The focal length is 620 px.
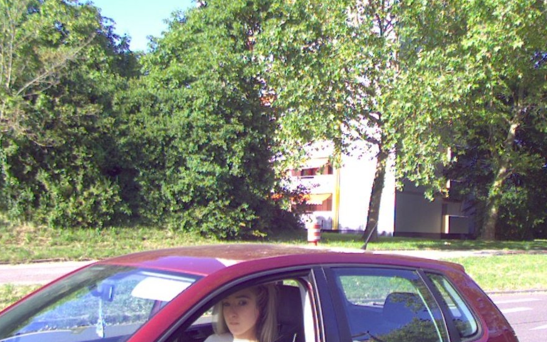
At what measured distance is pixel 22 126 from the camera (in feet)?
62.2

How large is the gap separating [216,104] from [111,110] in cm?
378

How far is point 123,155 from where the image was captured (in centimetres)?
2188

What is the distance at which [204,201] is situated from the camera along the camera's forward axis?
22.5m

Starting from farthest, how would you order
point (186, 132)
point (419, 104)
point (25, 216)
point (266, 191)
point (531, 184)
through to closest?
1. point (531, 184)
2. point (266, 191)
3. point (186, 132)
4. point (419, 104)
5. point (25, 216)

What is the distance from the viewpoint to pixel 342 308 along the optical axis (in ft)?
13.7

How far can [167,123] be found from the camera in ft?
74.7

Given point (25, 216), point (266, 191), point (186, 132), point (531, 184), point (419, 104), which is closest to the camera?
point (25, 216)

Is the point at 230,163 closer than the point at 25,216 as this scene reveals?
No

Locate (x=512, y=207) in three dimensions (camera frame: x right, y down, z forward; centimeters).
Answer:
(1463, 217, 3844)

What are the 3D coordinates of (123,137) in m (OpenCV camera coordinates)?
(-5.28, -1.11, 22.04)

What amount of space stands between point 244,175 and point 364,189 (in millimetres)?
24511

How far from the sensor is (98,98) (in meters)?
23.4

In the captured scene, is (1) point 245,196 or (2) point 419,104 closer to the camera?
(2) point 419,104

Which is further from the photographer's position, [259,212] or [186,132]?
[259,212]

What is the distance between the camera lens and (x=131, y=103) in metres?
23.0

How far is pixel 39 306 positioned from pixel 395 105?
19.9 m

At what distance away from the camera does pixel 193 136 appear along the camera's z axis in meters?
22.4

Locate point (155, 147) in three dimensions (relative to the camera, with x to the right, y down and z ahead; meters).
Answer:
(-4.25, -0.81, 22.39)

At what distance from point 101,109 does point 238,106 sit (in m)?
5.44

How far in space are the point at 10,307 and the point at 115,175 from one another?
19.9 meters

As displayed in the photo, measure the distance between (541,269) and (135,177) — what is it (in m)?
13.7

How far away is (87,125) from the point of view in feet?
71.4
